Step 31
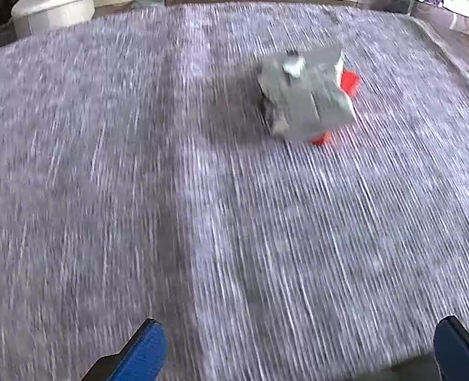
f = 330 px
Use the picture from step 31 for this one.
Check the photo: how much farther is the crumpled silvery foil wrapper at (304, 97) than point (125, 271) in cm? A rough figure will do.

3

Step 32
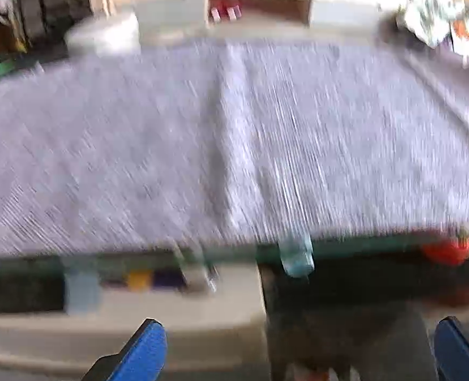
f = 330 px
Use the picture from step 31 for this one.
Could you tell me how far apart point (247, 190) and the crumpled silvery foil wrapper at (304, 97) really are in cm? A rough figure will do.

7

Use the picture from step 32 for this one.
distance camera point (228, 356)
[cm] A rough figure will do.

45

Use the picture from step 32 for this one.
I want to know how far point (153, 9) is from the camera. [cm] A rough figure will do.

143

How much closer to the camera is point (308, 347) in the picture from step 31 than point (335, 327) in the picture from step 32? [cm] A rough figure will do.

20

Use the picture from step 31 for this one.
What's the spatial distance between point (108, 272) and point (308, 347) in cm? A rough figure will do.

11

